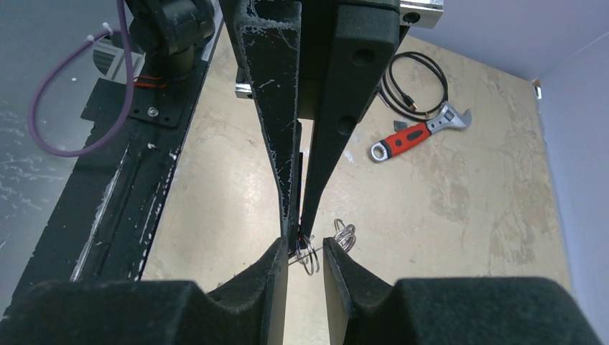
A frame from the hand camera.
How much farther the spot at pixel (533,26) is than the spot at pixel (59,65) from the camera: 231 mm.
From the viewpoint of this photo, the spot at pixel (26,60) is 409 mm away.
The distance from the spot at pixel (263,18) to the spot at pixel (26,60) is 489 mm.
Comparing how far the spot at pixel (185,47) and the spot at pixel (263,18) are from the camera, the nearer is the spot at pixel (263,18).
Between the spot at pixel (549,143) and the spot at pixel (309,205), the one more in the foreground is the spot at pixel (309,205).
